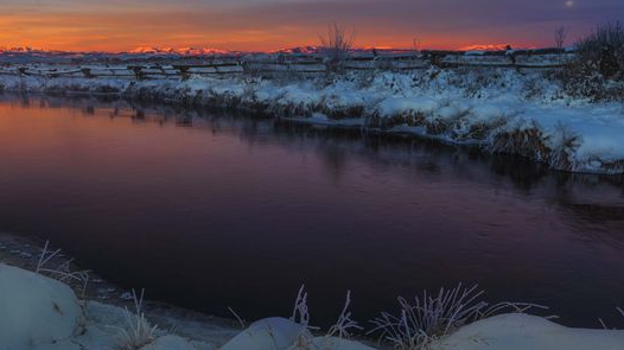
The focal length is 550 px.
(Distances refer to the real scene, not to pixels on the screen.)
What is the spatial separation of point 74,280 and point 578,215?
31.1 feet

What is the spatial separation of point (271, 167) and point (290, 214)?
192 inches

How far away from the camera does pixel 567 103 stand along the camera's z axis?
20.3m

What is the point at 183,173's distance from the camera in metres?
14.8

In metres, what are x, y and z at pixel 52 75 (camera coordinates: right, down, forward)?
(-23.93, -9.20, 50.75)

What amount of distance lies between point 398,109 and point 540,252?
45.8 feet

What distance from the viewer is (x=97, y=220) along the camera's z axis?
1034 centimetres

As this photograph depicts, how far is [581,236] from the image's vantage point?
9936mm

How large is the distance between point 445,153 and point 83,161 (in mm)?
11257

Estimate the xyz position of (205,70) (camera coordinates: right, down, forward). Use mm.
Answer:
(-8853, -8698, 45914)

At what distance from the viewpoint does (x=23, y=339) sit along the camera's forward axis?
14.3ft

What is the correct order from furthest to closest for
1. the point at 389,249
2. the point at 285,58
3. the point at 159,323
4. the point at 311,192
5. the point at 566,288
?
the point at 285,58 → the point at 311,192 → the point at 389,249 → the point at 566,288 → the point at 159,323

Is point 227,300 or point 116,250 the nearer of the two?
point 227,300

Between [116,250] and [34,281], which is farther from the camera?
[116,250]

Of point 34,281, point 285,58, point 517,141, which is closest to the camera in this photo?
point 34,281

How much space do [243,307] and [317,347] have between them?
362cm

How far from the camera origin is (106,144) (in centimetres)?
1964

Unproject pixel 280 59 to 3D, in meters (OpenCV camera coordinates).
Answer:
(-2.42, -8.83, 42.34)

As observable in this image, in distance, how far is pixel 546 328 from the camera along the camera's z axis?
3733 mm

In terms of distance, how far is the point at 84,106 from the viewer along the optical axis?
33.4 metres

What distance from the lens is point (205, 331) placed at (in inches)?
237

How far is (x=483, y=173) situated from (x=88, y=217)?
10041mm
